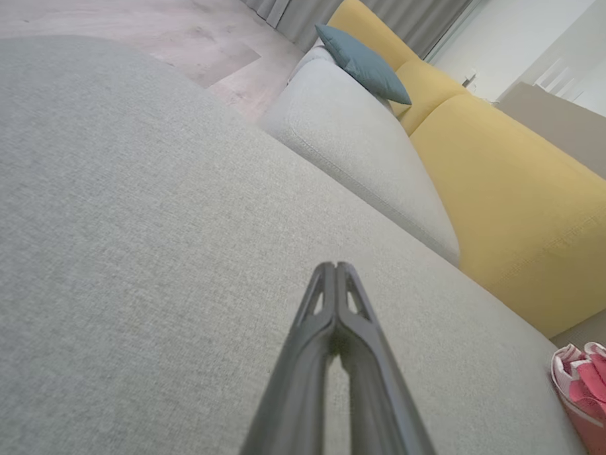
**Which is further into the scene, the point at 352,144 or the point at 185,205?**
That would be the point at 352,144.

**Which is further into the scene, the point at 118,240 or the point at 112,113?**
That would be the point at 112,113.

**Which is further into the scene, the point at 368,115 or the point at 464,63?**
That would be the point at 464,63.

**Give an estimate of the distance between the point at 112,113 and the point at 118,240.**
About 0.140m apart.

**The point at 489,77 to the point at 352,144, how far?**
Roughly 1.767m in a straight line.

**Guess how far the point at 489,77 is from the lens.**
1.926m from the camera.

